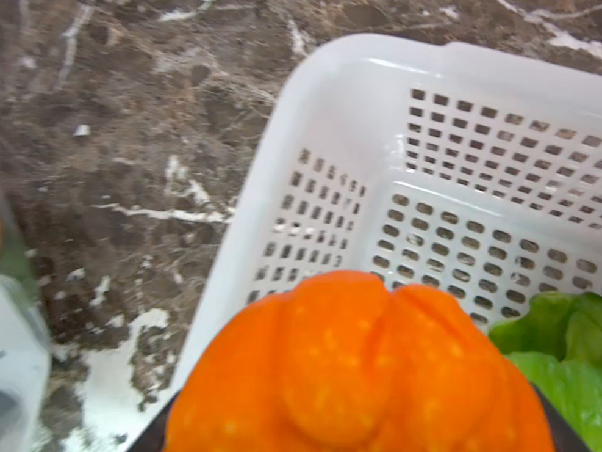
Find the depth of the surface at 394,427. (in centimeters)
6.4 cm
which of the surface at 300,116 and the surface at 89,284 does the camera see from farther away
The surface at 89,284
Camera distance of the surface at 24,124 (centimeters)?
35.3 cm
